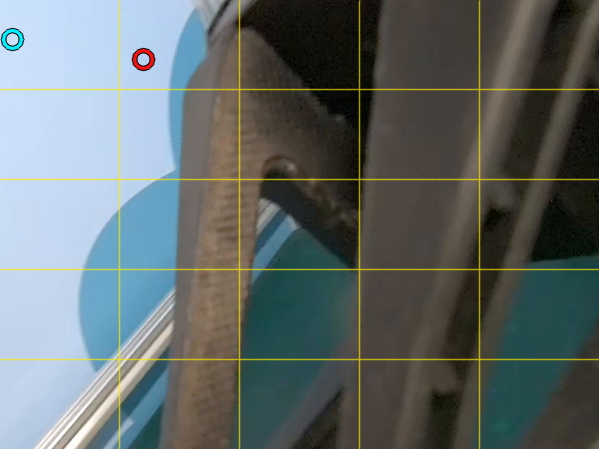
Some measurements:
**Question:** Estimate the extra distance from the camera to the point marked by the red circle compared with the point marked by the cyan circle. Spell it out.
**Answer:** five inches

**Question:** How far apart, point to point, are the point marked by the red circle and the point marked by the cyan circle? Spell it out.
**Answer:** six inches

